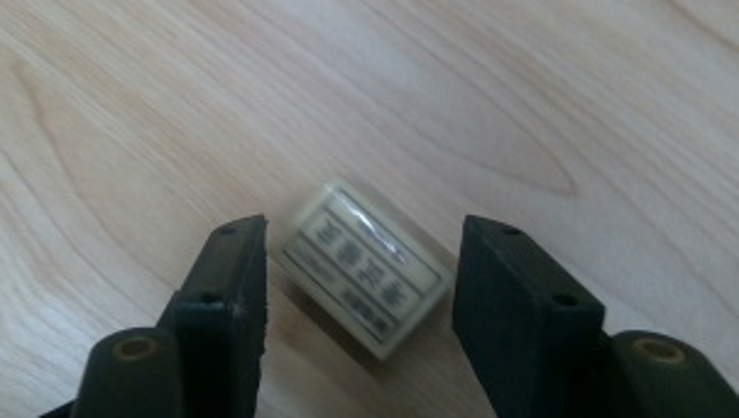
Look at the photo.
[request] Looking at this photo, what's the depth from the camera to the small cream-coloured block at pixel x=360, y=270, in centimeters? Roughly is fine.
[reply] 11
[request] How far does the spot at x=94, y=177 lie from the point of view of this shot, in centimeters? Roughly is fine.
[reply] 12
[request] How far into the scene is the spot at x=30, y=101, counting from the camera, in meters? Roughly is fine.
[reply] 0.12
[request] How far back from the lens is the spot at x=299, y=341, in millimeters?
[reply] 113
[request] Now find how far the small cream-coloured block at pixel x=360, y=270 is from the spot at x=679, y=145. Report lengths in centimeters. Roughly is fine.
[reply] 8
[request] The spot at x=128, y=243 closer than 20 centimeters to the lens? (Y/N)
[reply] Y.
